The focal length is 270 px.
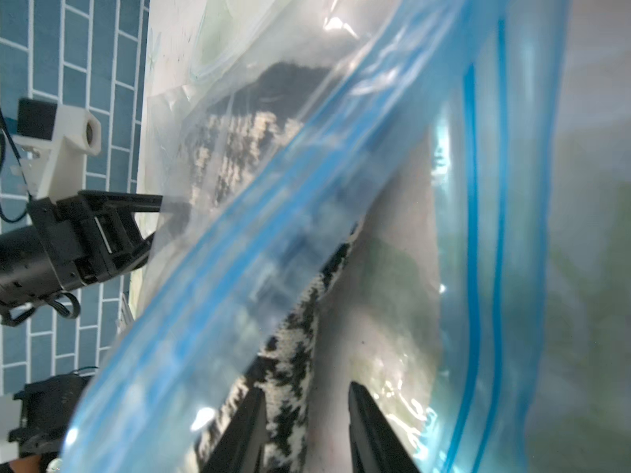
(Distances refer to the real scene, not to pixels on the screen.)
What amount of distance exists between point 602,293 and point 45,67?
29.61 inches

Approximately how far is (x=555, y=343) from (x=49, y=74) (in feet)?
2.453

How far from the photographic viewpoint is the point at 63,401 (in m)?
0.330

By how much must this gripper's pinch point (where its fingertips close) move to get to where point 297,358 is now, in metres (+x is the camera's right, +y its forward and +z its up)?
(-0.002, 0.021, 0.003)

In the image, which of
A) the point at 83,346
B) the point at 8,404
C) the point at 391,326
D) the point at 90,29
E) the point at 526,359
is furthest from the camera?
the point at 83,346

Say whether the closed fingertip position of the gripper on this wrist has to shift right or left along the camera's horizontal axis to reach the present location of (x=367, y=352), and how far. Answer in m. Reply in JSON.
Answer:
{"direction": "right", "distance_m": 0.030}

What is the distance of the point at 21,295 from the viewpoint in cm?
19.7

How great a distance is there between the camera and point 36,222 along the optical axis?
18.3 cm

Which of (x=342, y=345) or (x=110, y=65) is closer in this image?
(x=342, y=345)

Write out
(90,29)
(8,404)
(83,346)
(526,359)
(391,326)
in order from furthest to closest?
1. (83,346)
2. (90,29)
3. (8,404)
4. (391,326)
5. (526,359)

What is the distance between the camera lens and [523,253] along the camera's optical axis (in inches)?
3.52

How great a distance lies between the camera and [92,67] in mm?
505

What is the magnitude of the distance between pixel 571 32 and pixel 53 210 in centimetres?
29.2

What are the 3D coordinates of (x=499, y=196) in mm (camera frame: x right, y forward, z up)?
(62, 94, 12)

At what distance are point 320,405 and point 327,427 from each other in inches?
0.43

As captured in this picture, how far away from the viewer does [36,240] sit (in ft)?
0.622

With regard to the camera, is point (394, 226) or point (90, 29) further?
point (90, 29)

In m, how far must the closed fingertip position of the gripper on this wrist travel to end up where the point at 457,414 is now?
0.059

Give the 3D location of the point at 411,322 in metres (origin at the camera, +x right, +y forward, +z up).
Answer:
(0.040, 0.114, -0.034)

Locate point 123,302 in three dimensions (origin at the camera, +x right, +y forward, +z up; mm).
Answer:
(-474, 619, -153)

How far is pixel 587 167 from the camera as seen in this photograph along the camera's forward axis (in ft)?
0.264

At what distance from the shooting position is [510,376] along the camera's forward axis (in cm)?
9.0

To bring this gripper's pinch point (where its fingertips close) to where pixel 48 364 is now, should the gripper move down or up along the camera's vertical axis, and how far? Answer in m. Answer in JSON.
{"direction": "down", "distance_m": 0.214}

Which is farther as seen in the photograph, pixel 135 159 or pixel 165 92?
pixel 135 159

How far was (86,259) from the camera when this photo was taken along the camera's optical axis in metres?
0.202

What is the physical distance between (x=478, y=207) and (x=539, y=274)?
2.6 centimetres

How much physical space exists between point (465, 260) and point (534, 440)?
5.4 cm
